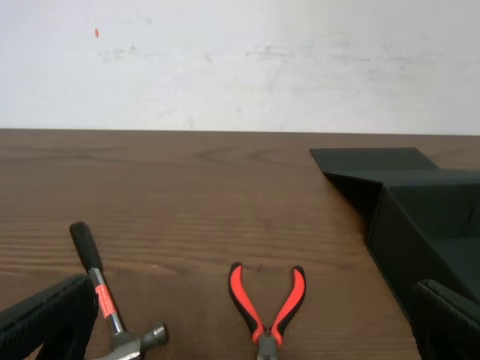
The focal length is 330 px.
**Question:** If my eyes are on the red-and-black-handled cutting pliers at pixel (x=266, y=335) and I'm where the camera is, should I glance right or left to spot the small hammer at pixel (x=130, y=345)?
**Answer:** left

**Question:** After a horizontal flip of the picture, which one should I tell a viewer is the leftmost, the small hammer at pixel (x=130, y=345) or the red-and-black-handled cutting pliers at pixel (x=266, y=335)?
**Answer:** the red-and-black-handled cutting pliers

